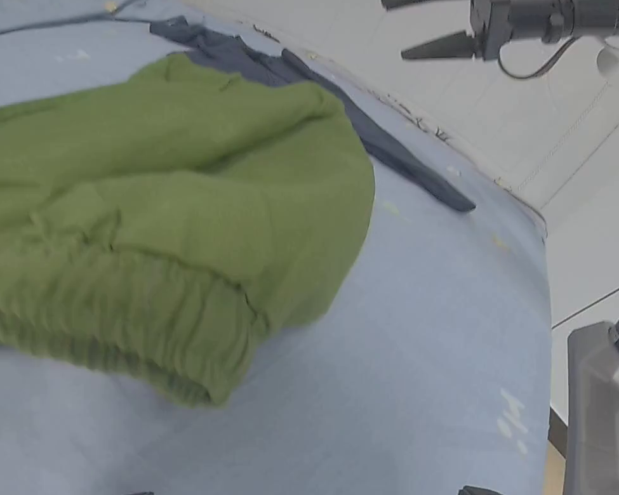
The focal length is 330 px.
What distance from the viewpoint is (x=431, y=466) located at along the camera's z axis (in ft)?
0.449

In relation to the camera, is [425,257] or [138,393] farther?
[425,257]

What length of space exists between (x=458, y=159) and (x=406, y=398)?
702 mm

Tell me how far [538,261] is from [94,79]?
677 millimetres

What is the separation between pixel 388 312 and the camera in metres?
0.217

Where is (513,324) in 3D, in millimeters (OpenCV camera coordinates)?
(205, 67, 291)

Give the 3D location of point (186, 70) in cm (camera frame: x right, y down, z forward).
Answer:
(-15.9, -24.2, 41.7)

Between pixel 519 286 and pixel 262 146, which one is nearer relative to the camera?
pixel 262 146

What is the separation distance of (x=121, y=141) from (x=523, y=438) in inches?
12.59

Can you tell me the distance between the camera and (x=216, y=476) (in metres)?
0.099

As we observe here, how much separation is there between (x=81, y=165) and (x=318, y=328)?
0.151 m

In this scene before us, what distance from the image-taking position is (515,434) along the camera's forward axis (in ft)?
0.590

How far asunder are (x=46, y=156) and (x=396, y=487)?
0.235 meters

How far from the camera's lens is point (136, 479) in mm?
87

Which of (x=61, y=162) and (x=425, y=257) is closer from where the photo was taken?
(x=61, y=162)

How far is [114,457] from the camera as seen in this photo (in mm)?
90

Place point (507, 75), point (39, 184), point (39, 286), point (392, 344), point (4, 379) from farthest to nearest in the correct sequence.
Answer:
point (507, 75)
point (392, 344)
point (39, 184)
point (4, 379)
point (39, 286)

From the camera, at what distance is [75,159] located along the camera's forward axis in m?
0.145

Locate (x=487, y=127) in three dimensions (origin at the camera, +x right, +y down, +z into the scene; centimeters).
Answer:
(42.6, -31.0, 75.8)

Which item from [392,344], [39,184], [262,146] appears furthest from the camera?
[262,146]

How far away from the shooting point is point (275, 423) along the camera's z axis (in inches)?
4.96

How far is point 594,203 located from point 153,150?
34.51 inches

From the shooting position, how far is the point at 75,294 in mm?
73
